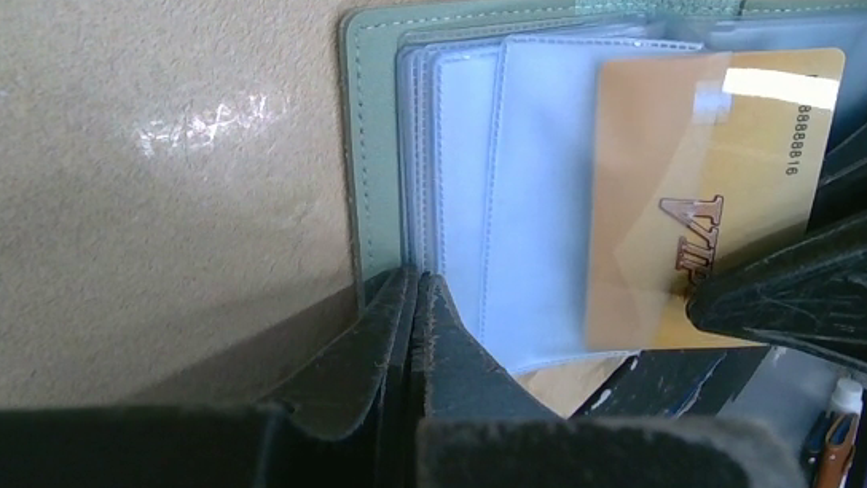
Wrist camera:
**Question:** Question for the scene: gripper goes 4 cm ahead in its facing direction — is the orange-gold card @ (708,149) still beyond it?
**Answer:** no

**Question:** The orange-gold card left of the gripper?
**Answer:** no

